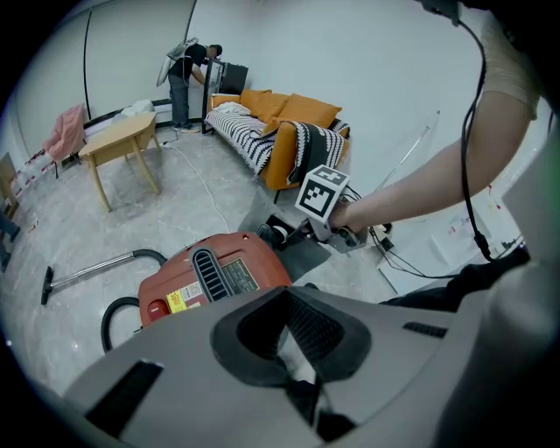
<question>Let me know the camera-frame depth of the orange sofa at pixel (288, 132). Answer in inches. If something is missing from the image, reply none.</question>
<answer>I'd estimate 22.1 in.</answer>
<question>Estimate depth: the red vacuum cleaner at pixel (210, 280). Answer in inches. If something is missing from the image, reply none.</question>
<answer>About 5.8 in from the camera.</answer>
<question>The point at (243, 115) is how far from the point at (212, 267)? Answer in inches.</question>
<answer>approx 63.9 in</answer>
